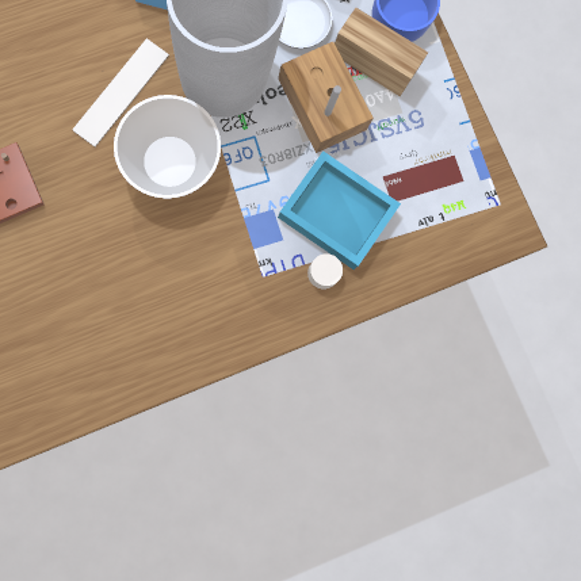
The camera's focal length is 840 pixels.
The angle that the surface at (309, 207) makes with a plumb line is 90 degrees.
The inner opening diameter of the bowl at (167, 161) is 10.5 centimeters.
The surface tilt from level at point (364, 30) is 0 degrees.
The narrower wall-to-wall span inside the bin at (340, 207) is 6.7 centimeters.
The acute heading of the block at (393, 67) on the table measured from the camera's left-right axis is 33 degrees.
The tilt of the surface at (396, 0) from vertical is 90 degrees.
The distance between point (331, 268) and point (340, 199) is 8.3 centimeters.
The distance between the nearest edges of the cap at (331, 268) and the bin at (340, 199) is 0.5 centimeters.
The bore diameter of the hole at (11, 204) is 1.2 centimeters.
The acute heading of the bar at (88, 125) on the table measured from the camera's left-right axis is 54 degrees.
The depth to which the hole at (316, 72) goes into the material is 0.4 centimeters.
